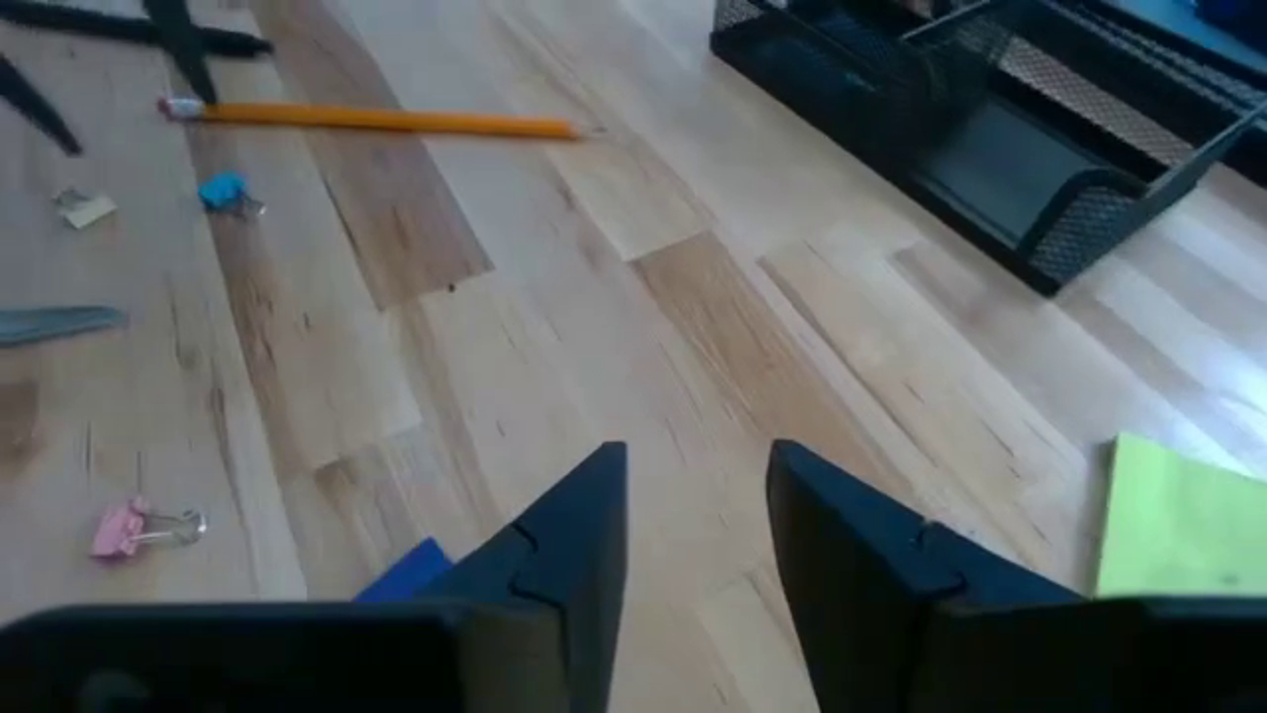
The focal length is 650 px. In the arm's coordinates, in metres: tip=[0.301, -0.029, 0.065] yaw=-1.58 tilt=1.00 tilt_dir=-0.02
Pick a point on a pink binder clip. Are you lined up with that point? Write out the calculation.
Pink binder clip: at (125, 531)
Spot straight below the gripper: (680, 602)
Gap right in the picture ≈ -0.150 m
Gap up in the picture ≈ 0.016 m
Picture right, in the arm's axes = (cos(yaw), sin(yaw)) = (cos(-1.58), sin(-1.58)) = (-0.009, -1.000)
Picture up, in the arm's axes = (-sin(yaw), cos(yaw)) = (1.000, -0.009)
Move = gap right × picture right + gap up × picture up = -0.150 × (-0.009, -1.000) + 0.016 × (1.000, -0.009) = (0.017, 0.150) m
Goal = tip + move = (0.301, -0.029) + (0.017, 0.150) = (0.318, 0.121) m
Distance to move = √(0.017² + 0.150²) = 0.151 m
Lined up (within 0.02 m)? 0.151 ≥ 0.02, so no
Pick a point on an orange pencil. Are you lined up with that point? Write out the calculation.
Orange pencil: at (288, 115)
Spot straight below the gripper: (680, 602)
Gap right in the picture ≈ -0.165 m
Gap up in the picture ≈ 0.199 m
Picture right, in the arm's axes = (cos(yaw), sin(yaw)) = (cos(-1.58), sin(-1.58)) = (-0.009, -1.000)
Picture up, in the arm's axes = (-sin(yaw), cos(yaw)) = (1.000, -0.009)
Move = gap right × picture right + gap up × picture up = -0.165 × (-0.009, -1.000) + 0.199 × (1.000, -0.009) = (0.200, 0.163) m
Goal = tip + move = (0.301, -0.029) + (0.200, 0.163) = (0.501, 0.134) m
Distance to move = √(0.200² + 0.163²) = 0.258 m
Lined up (within 0.02 m)? 0.258 ≥ 0.02, so no
